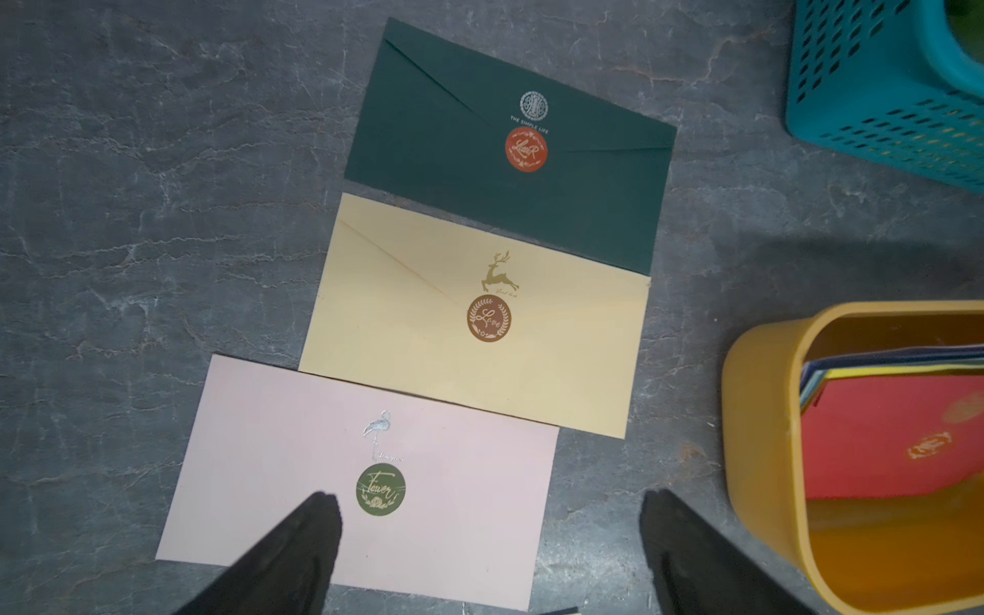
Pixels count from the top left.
Which of the yellow envelope @ (459, 314) or the dark green paper envelope @ (442, 111) would a wiper moving downward from the image's top border reach sooner?
the dark green paper envelope
If someone viewed this photo upside down, would the dark green paper envelope @ (442, 111) look higher than the yellow envelope @ (459, 314) to them?
no
